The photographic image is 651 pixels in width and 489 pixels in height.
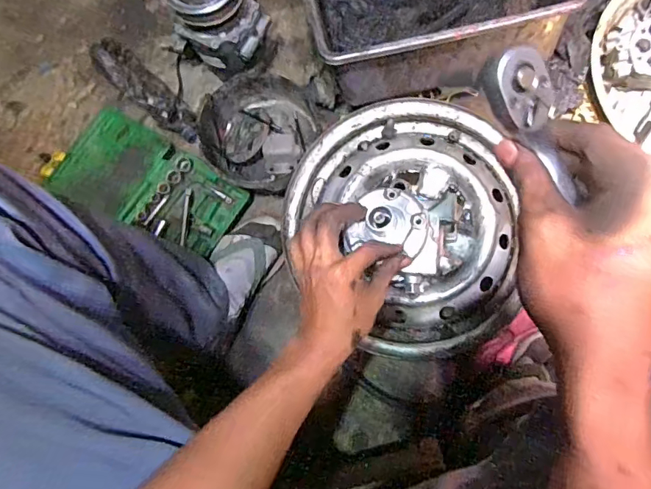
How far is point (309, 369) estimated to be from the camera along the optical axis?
1.438ft

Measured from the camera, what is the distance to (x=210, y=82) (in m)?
0.871

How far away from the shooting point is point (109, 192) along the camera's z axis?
33.05 inches

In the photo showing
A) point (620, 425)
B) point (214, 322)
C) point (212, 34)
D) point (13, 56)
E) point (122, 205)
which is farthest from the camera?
point (13, 56)

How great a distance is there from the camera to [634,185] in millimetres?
191

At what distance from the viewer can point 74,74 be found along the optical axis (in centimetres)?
89.9

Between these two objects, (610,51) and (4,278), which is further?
(610,51)

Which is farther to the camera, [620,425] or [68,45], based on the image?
[68,45]

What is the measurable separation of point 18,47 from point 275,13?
1.525ft

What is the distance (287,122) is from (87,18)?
0.429m

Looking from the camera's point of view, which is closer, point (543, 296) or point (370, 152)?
point (543, 296)

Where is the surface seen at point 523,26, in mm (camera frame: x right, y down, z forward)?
(289, -317, 640)

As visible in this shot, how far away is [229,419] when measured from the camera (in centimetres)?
40.8

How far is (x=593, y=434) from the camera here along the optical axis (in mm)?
197

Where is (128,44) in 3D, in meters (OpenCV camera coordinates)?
(-0.347, -0.361, 0.887)

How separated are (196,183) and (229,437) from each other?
507 millimetres

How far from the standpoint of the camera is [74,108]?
2.936 ft

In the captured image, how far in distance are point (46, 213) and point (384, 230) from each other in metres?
0.304

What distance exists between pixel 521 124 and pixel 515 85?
0.021 metres

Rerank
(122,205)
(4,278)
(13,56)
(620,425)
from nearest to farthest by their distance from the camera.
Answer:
(620,425), (4,278), (122,205), (13,56)

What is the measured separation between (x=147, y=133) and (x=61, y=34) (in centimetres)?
26.1

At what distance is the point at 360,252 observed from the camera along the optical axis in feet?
1.461

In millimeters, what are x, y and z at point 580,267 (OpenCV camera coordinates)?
(114, 10, 197)
